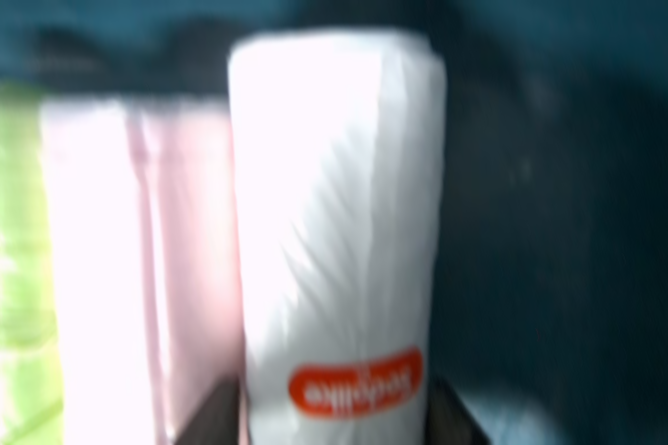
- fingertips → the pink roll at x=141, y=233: 60 mm
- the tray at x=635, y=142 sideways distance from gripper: 64 mm to the right
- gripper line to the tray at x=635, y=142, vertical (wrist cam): 58 mm up
